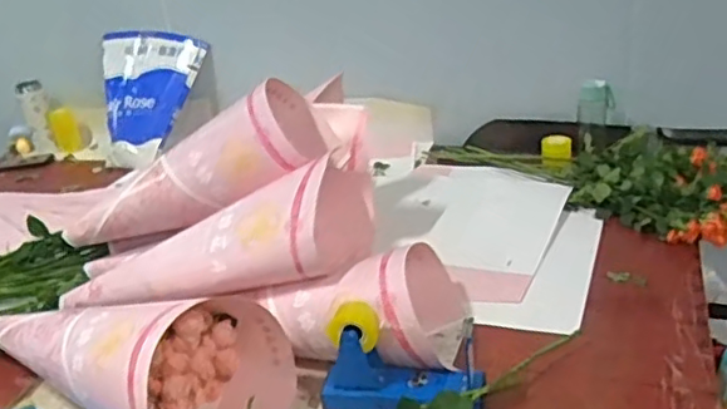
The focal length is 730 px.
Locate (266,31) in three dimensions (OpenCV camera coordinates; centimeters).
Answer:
(-24.1, -43.3, 185.9)

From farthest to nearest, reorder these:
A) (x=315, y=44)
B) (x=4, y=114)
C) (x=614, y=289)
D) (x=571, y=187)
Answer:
(x=4, y=114), (x=315, y=44), (x=571, y=187), (x=614, y=289)

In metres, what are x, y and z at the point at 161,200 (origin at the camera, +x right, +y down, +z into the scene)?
(-0.323, -0.006, 1.181)

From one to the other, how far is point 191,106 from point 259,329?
1242 mm

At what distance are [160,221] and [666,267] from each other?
82.8cm

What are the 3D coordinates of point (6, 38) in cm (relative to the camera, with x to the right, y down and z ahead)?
(-107.0, -49.8, 224.1)

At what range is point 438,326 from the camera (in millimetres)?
1072

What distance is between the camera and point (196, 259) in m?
1.059

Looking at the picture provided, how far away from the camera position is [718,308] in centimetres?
157.3

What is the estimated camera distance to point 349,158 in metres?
1.249

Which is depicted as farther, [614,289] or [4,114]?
[4,114]

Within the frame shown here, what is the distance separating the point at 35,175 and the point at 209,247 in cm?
114.4

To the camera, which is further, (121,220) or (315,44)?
(315,44)

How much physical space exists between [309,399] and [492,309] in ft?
1.055

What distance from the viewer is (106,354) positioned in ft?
2.723

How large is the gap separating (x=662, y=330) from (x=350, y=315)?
0.450m

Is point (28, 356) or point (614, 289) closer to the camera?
point (28, 356)

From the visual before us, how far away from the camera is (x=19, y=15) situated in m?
2.170

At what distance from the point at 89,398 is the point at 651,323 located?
0.753 meters

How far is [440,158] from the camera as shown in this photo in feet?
5.570

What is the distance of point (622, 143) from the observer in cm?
151.6

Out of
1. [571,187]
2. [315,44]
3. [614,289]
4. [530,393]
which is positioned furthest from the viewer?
[315,44]

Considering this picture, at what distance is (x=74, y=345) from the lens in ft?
2.898
